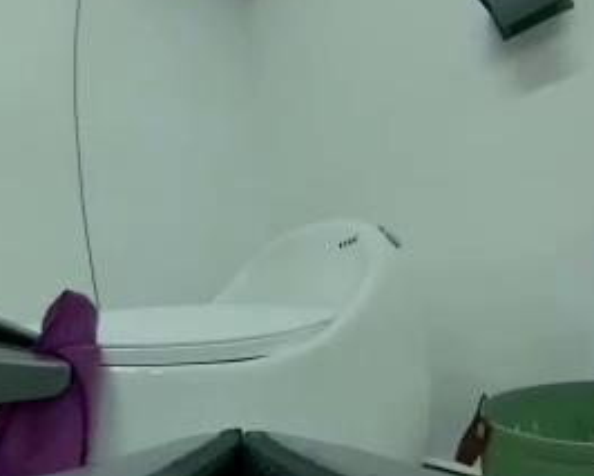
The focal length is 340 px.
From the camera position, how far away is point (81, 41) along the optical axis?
42.35 inches

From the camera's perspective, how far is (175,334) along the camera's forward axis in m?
0.287

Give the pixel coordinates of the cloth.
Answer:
(43, 439)

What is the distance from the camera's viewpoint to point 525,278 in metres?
0.624

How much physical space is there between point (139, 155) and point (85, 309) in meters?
1.088

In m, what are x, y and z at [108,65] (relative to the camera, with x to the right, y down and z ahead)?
(-0.719, -0.699, 1.127)

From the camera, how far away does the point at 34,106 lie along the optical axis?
0.923 meters

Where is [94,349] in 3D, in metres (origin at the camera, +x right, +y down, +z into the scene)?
(-0.139, 0.078, 0.199)

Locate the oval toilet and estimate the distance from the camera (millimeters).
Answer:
[280,338], 334 millimeters

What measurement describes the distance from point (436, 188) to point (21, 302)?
119.8 centimetres

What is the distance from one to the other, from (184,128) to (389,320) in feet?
3.803

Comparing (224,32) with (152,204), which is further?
(224,32)

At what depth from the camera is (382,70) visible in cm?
95.9

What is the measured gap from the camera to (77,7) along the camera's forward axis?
3.570 feet

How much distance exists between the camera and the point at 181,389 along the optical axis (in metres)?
0.262

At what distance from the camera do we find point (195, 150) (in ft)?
4.211

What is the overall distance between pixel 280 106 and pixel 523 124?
3.101ft

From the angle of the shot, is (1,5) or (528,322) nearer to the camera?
(528,322)

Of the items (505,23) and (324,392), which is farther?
(505,23)
